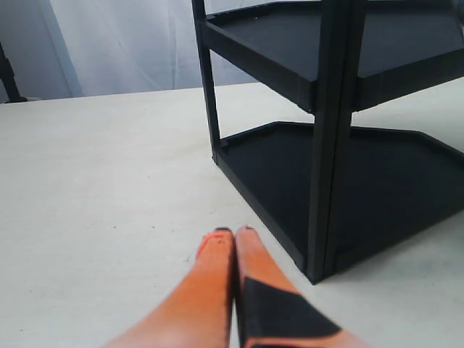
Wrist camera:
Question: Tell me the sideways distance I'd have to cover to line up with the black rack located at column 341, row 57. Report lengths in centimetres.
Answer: right 6.1

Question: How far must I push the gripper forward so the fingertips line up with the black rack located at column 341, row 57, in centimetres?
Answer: 11.1

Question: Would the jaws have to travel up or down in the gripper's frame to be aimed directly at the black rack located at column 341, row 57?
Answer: up

